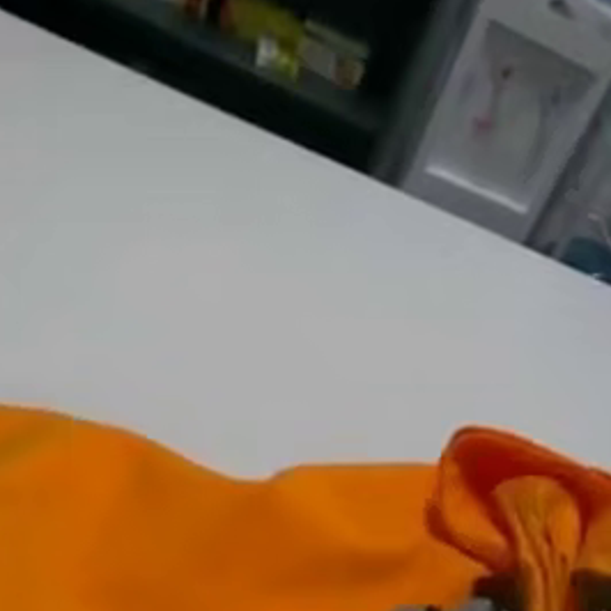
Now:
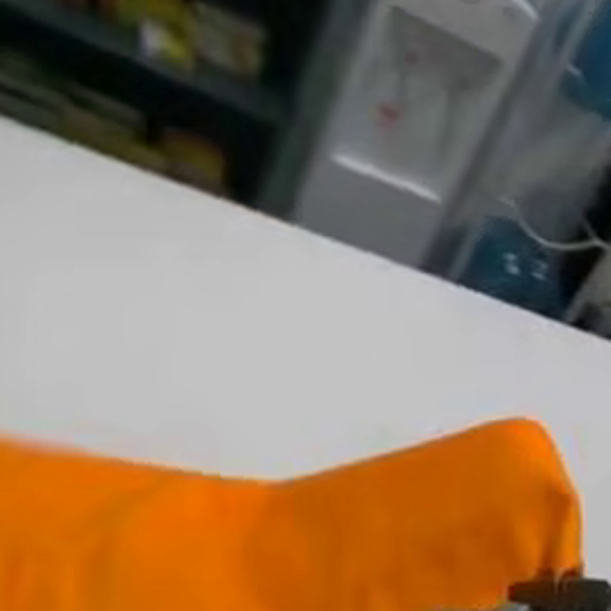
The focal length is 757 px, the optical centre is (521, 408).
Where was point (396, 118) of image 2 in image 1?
[488, 131]
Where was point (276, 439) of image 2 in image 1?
[340, 361]
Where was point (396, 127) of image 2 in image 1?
[488, 140]
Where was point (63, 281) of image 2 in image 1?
[147, 198]
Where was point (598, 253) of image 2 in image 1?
out of view
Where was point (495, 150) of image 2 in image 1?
[585, 171]
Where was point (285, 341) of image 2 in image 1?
[359, 277]
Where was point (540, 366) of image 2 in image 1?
out of view
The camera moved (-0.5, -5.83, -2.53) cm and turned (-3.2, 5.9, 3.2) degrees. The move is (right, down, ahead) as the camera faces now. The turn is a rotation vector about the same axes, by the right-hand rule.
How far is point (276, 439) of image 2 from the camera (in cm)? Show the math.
Same point in image 1: (340, 361)
Lens distortion: small
Without the rotation = (340, 361) rotated by (3.2, -5.9, -3.2) degrees = (250, 329)
Disparity in y = 329 − 439 = -110 px
Pixels from centre = 329 − 408 = -79 px
Depth = (focal length × move down − pixels from centre × move ahead) / disparity = (757 × (-5.83) − (-79) × (-2.53)) / (-110) = (-4413.31 − 199.87) / (-110) = -4613.18 / (-110) = 41.9 cm
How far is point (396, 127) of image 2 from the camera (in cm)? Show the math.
Same point in image 1: (488, 140)
Lens distortion: small
Without the rotation = (488, 140) rotated by (3.2, -5.9, -3.2) degrees = (391, 93)
Disparity in y = 93 − 127 = -34 px
Pixels from centre = 93 − 408 = -315 px
Depth = (focal length × move down − pixels from centre × move ahead) / disparity = (757 × (-5.83) − (-315) × (-2.53)) / (-34) = (-4413.31 − 796.95) / (-34) = -5210.26 / (-34) = 153.2 cm
